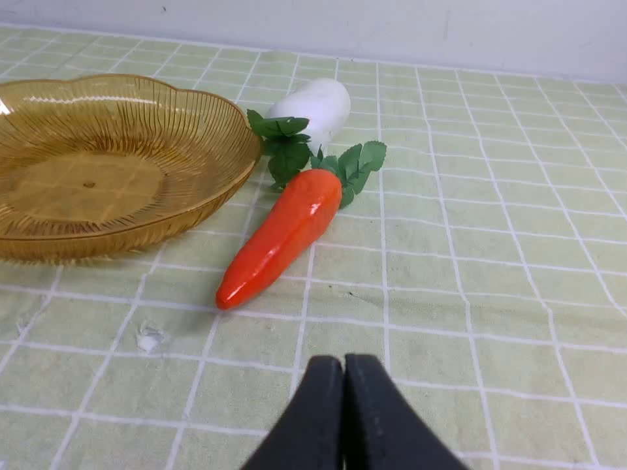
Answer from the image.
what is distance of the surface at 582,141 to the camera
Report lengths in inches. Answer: 22.8 in from the camera.
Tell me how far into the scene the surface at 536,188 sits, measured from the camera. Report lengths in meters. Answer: The depth is 0.493 m.
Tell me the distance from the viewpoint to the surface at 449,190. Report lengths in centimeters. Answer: 48.1 cm, roughly.
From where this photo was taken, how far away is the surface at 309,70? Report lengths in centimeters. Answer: I'd estimate 69.5 cm.
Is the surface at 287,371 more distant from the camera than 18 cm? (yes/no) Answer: Yes.
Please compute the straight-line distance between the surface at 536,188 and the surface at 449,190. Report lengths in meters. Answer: Roughly 0.077 m.
